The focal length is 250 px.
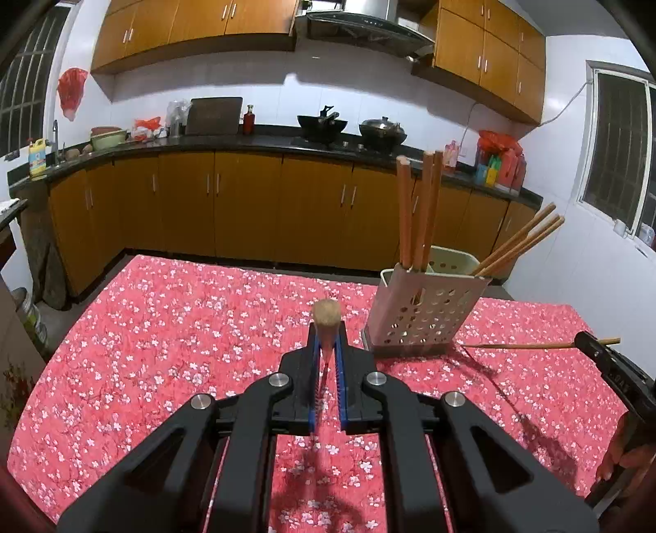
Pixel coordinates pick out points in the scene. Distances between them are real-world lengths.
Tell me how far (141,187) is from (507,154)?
2.570m

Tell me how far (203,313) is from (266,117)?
1690mm

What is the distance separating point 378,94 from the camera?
59.82 inches

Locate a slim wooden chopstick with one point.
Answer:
(326,316)

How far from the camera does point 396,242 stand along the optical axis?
1.542 meters

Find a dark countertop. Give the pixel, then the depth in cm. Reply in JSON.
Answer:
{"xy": [230, 142], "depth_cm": 120.9}

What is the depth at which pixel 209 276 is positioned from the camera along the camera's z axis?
0.402 meters

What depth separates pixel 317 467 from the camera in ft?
0.604

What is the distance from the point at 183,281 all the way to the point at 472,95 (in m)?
2.227

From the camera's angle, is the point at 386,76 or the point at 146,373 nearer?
the point at 146,373

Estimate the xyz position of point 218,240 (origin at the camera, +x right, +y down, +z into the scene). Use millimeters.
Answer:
(-664, -159, 1438)

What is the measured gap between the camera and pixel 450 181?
1343 millimetres

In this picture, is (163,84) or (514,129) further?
(514,129)

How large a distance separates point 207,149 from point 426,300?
133.0 centimetres

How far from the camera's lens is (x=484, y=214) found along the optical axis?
1.462 metres

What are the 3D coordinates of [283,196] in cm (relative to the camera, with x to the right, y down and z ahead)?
(-23.9, -38.3, 133.0)

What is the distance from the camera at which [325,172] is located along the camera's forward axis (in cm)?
127.9

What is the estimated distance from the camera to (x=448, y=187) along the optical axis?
1358mm

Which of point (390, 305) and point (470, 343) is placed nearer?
point (390, 305)
